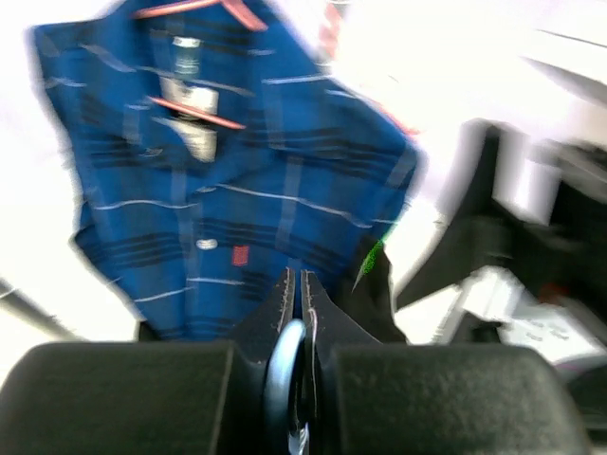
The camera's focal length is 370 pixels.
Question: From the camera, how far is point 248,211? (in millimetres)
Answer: 391 millimetres from the camera.

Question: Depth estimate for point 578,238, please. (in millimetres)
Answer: 185 millimetres, roughly.

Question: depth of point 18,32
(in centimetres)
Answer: 48.3 centimetres or so.

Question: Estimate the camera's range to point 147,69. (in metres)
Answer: I'd say 0.324 metres.

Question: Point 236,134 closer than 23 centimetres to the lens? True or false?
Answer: false

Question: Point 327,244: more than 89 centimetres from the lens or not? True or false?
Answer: false

